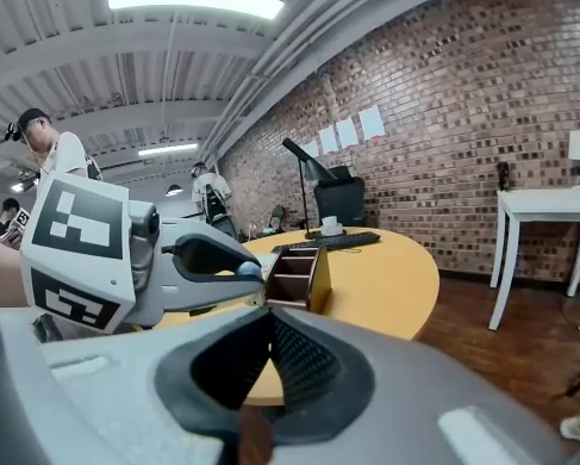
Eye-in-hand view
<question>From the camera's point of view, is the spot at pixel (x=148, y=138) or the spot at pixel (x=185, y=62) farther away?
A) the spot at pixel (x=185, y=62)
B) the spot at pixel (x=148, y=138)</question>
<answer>B</answer>
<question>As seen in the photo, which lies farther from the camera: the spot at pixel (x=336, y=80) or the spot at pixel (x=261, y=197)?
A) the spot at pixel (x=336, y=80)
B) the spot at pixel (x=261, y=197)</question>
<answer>B</answer>
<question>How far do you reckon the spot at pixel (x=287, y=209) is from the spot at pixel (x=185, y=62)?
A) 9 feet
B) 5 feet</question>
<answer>A</answer>
